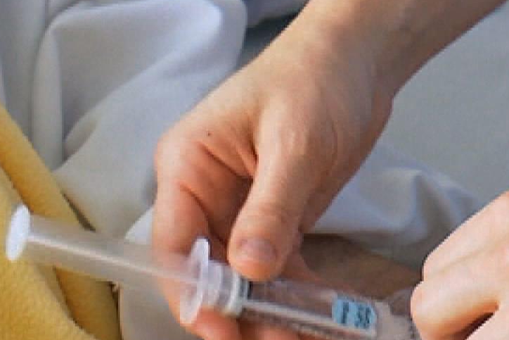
### i need the depth for the syringe
Measure in mm. Format: JSON
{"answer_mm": 655}

### What's the z-distance of the syringe barrel at 288,303 from the camera? Measure in mm. Format: JSON
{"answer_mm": 669}

### Longest side of the syringe — how long? Measure in mm. Format: JSON
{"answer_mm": 137}

### Planning a pinch grasp: is the syringe narrower than the 13 millimetres finger gap? Format: JSON
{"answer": false}

### Please work out how wide the syringe barrel at 288,303 is. Measure in mm. Format: JSON
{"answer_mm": 17}

